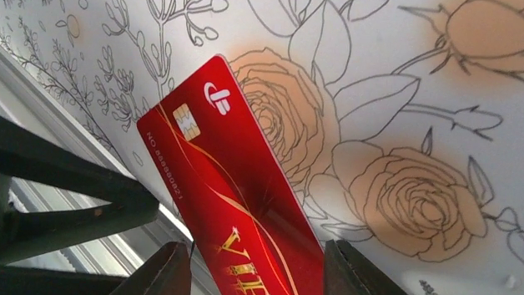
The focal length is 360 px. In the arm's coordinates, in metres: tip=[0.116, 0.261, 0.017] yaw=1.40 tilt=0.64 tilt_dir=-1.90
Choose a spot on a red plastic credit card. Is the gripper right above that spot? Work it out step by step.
Red plastic credit card: pixel (209, 150)
Going straight down, the gripper lands at: (285, 238)
Error right in the picture ≈ -0.028 m
Error up in the picture ≈ 0.022 m
Picture right, in the arm's axes = (cos(yaw), sin(yaw)) = (cos(1.40), sin(1.40)) = (0.170, 0.985)
Picture up, in the arm's axes = (-sin(yaw), cos(yaw)) = (-0.985, 0.170)
Move = error right × picture right + error up × picture up = -0.028 × (0.170, 0.985) + 0.022 × (-0.985, 0.170) = (-0.026, -0.024) m
Goal = tip + move = (0.116, 0.261) + (-0.026, -0.024) = (0.090, 0.237) m
Distance to move = √((-0.026)² + (-0.024)²) = 0.035 m
Lined up (within 0.02 m)? 0.035 ≥ 0.02, so no
